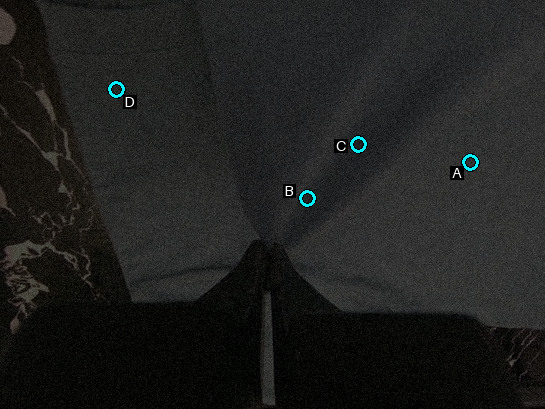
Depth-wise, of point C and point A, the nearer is point C.
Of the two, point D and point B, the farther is point B.
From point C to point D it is 14.7 cm.
